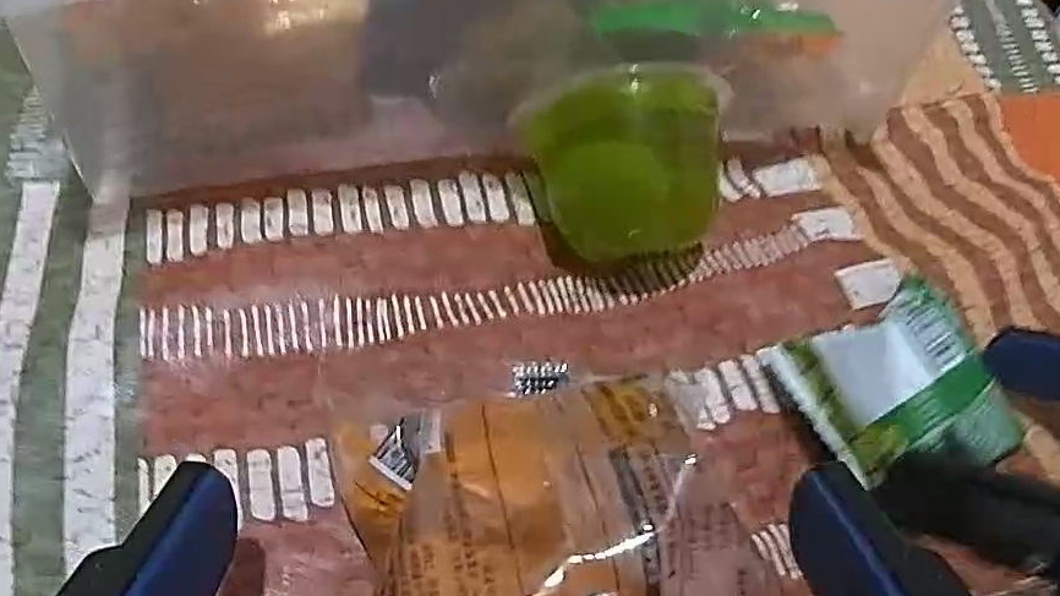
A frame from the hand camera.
If the green jelly cup located at [619, 145] were pushed toward the right edge of the photo, would it get horizontally farther from the green packet located at [905, 382]?
Answer: No
Which direction would be a mistaken instruction for sliding from the green packet located at [905, 382] over to the green jelly cup located at [619, 145] in this image, left or right?
Answer: Right
Cropping away the lower part of the picture bit by bit, which of the green jelly cup located at [619, 145] or the green packet located at [905, 382] is the last to remain?
Answer: The green jelly cup
With a dark bar growing down from the image's top, would the green jelly cup located at [619, 145] stay uncovered longer than the green packet located at [905, 382]?
Answer: No
